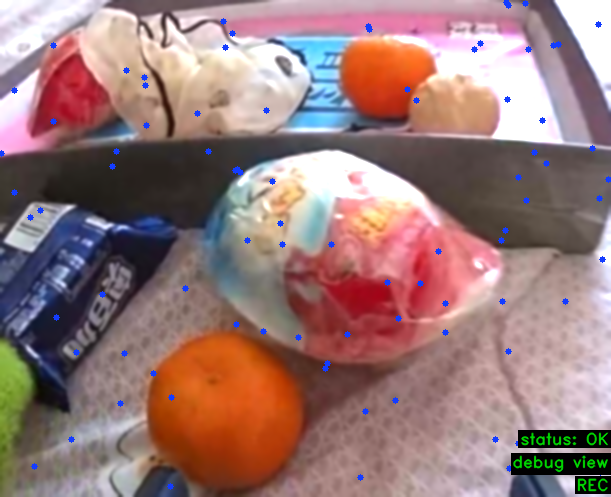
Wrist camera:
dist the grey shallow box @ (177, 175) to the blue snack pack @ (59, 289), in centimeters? 5.4 centimetres.
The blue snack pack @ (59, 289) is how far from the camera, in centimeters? 14.9 centimetres.
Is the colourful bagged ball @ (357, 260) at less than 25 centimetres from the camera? Yes.
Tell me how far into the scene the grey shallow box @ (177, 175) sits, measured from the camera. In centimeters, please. 17.8 centimetres.
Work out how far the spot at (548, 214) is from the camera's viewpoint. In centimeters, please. 15.8 centimetres.
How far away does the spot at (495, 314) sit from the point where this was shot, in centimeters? 14.8 centimetres.
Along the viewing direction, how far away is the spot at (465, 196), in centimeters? 16.1 centimetres.
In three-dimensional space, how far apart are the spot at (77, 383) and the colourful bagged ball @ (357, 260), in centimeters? 9.4 centimetres.
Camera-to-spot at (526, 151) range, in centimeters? 14.7 centimetres.
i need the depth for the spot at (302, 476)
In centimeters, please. 12.4 centimetres.
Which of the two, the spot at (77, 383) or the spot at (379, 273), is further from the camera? The spot at (77, 383).
